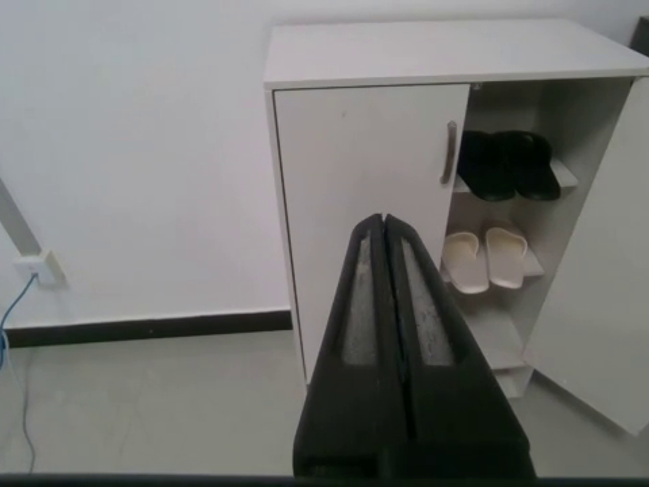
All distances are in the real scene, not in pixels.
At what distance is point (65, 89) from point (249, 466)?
0.896 m

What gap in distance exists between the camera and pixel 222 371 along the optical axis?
4.067 ft

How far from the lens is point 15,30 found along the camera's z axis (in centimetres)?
80.5

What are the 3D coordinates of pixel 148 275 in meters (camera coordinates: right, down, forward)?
(-0.461, 0.084, 1.182)

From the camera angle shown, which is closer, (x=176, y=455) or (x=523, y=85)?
(x=523, y=85)

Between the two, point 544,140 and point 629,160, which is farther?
point 544,140

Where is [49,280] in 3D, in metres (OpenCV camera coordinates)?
(-0.694, 0.095, 1.146)

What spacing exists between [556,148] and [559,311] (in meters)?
0.338

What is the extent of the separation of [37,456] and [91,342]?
12.67 inches

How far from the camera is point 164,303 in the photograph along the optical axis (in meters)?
1.252

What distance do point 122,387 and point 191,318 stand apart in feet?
0.826

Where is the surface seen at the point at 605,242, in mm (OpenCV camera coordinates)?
(501, -1, 761)

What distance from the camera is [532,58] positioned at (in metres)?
0.620

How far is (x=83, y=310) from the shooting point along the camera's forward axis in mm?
1252

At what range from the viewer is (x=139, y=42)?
2.705 feet

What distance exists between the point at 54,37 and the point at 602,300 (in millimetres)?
1118

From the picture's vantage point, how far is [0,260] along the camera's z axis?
3.689ft

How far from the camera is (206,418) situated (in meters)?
1.145

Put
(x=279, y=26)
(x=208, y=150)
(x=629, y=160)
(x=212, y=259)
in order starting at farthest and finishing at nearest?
(x=212, y=259)
(x=208, y=150)
(x=279, y=26)
(x=629, y=160)

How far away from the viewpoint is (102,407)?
1177 mm

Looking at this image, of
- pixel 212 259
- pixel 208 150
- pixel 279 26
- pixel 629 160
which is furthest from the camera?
pixel 212 259

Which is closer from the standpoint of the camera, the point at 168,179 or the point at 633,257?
the point at 633,257

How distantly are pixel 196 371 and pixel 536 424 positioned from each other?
2.999 ft
